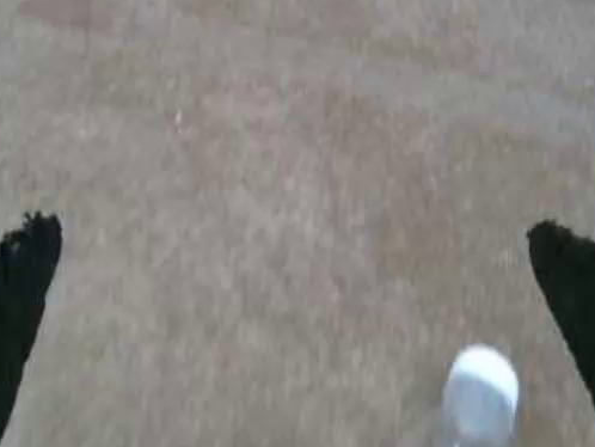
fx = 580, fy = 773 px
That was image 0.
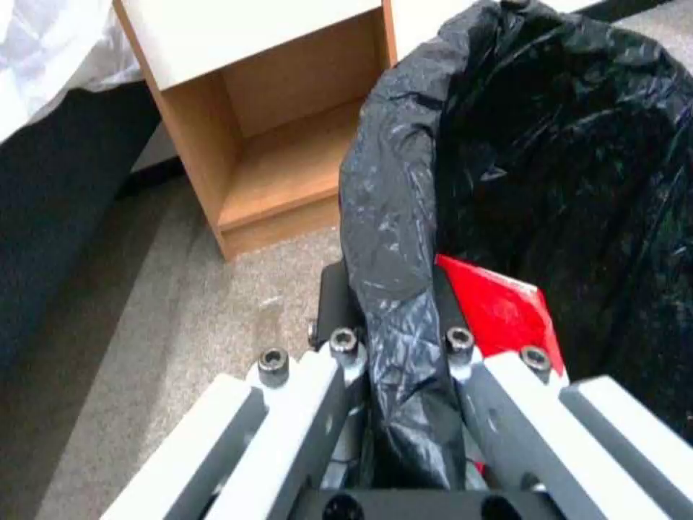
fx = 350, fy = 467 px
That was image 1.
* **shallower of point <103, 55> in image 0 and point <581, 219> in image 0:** point <581, 219> in image 0
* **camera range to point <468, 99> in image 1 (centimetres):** 16.0
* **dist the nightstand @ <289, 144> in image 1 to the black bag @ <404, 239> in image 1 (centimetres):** 74.8
